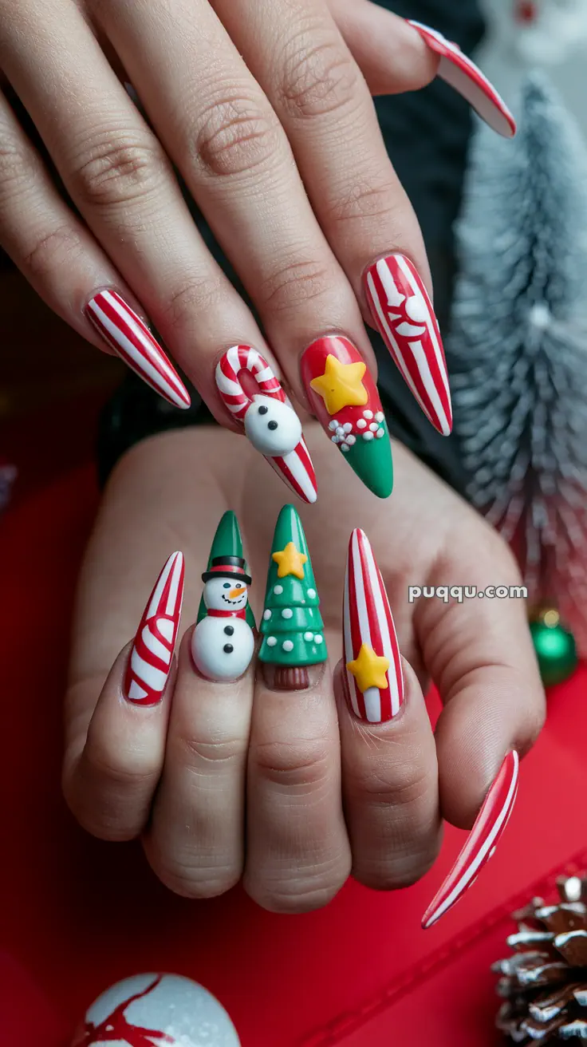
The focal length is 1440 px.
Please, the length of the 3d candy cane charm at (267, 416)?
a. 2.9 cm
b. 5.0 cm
a
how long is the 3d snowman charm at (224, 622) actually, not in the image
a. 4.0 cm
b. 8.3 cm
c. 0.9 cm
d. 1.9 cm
d
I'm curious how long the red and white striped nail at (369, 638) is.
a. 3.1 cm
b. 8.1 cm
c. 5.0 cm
a
